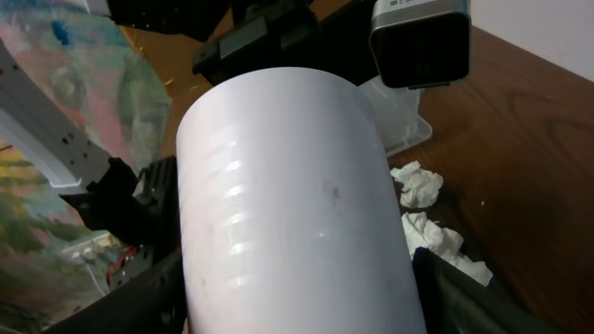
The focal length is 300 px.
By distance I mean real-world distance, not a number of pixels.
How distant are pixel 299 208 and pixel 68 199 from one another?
44.6cm

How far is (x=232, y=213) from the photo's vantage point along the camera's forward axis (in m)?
0.07

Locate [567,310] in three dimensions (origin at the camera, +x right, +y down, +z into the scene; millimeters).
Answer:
(260, 137, 284)

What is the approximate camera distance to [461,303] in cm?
6.5

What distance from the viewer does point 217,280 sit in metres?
0.07

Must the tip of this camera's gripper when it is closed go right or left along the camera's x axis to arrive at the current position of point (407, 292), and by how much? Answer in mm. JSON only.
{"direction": "right", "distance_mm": 28}

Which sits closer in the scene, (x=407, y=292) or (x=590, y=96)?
(x=407, y=292)

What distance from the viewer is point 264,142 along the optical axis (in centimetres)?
7.8

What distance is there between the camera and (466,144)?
0.46 meters

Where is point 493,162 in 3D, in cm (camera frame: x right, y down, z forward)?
(27.9, -0.4, 41.9)

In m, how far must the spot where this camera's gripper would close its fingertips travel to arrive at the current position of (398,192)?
0.37

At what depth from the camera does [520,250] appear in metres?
0.33

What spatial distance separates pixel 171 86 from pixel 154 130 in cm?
18.3

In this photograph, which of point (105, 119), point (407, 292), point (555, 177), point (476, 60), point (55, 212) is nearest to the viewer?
point (407, 292)

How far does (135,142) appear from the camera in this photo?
40.64 inches

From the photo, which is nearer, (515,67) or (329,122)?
(329,122)

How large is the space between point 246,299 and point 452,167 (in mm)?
443

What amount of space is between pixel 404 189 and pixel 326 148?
358 millimetres

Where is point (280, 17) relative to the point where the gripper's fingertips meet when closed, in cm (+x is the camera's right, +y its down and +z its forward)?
(-0.6, -10.8, 5.2)

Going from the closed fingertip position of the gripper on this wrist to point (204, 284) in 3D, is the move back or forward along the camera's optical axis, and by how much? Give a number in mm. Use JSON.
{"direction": "back", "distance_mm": 22}

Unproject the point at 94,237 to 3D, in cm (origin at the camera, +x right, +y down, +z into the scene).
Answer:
(-88.5, 31.6, 132.2)

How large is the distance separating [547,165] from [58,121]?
0.63 metres

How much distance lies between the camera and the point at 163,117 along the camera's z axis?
1010 millimetres

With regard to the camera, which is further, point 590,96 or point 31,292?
point 31,292

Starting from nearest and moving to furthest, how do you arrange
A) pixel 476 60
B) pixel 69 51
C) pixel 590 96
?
pixel 590 96 < pixel 476 60 < pixel 69 51

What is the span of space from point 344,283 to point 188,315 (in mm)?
43

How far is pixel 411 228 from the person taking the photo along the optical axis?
339 millimetres
